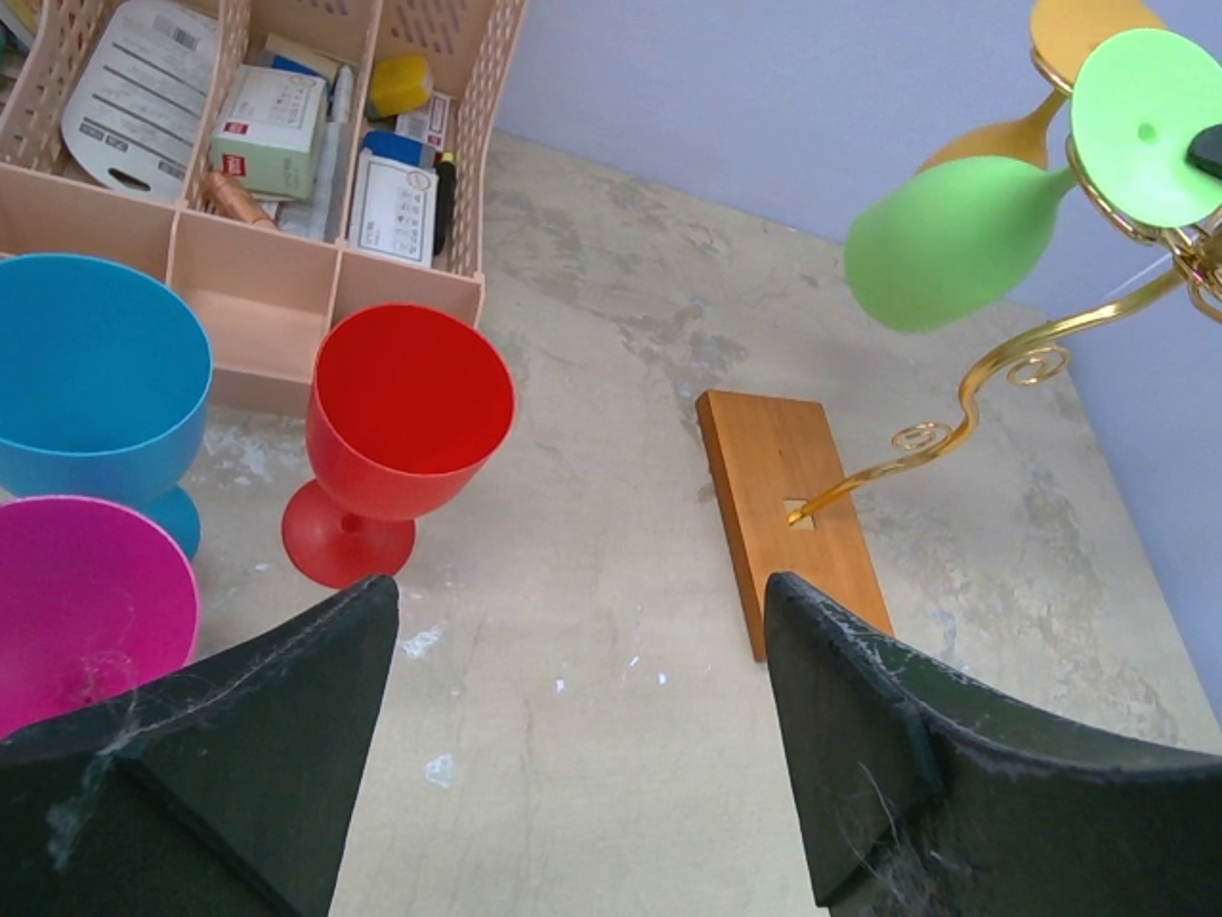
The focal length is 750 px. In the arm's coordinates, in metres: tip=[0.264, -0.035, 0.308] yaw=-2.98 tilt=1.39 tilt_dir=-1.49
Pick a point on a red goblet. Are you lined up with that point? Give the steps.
Red goblet: pixel (409, 415)
Where the gripper would land if lowered straight down: (354, 784)
Offset right in the picture ≈ -0.016 m (measured parallel to the ground, though from here the point appears right of the landing spot)
Offset up in the picture ≈ 0.155 m
Picture right, in the arm's axes = (cos(yaw), sin(yaw)) = (cos(-2.98), sin(-2.98)) = (-0.987, -0.161)
Picture up, in the arm's axes = (-sin(yaw), cos(yaw)) = (0.161, -0.987)
Move = offset right × picture right + offset up × picture up = -0.016 × (-0.987, -0.161) + 0.155 × (0.161, -0.987) = (0.041, -0.150) m
Target = tip + move = (0.264, -0.035) + (0.041, -0.150) = (0.305, -0.185) m
Distance to move = √(0.041² + (-0.150)²) = 0.156 m
Lined up (within 0.02 m)? 0.156 ≥ 0.02, so no
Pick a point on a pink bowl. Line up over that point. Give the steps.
Pink bowl: pixel (100, 597)
Where the gripper would land if lowered straight down: (354, 784)
Offset right in the picture ≈ -0.115 m
Offset up in the picture ≈ 0.045 m
Picture right, in the arm's axes = (cos(yaw), sin(yaw)) = (cos(-2.98), sin(-2.98)) = (-0.987, -0.161)
Picture up, in the arm's axes = (-sin(yaw), cos(yaw)) = (0.161, -0.987)
Move = offset right × picture right + offset up × picture up = -0.115 × (-0.987, -0.161) + 0.045 × (0.161, -0.987) = (0.121, -0.026) m
Target = tip + move = (0.264, -0.035) + (0.121, -0.026) = (0.385, -0.061) m
Distance to move = √(0.121² + (-0.026)²) = 0.124 m
Lined up already (within 0.02 m)? 0.124 ≥ 0.02, so no
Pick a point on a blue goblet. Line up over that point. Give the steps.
Blue goblet: pixel (104, 348)
Where the gripper would land if lowered straight down: (354, 784)
Offset right in the picture ≈ -0.142 m
Offset up in the picture ≈ 0.139 m
Picture right, in the arm's axes = (cos(yaw), sin(yaw)) = (cos(-2.98), sin(-2.98)) = (-0.987, -0.161)
Picture up, in the arm's axes = (-sin(yaw), cos(yaw)) = (0.161, -0.987)
Move = offset right × picture right + offset up × picture up = -0.142 × (-0.987, -0.161) + 0.139 × (0.161, -0.987) = (0.163, -0.114) m
Target = tip + move = (0.264, -0.035) + (0.163, -0.114) = (0.427, -0.149) m
Distance to move = √(0.163² + (-0.114)²) = 0.199 m
Lined up already (within 0.02 m)? 0.199 ≥ 0.02, so no
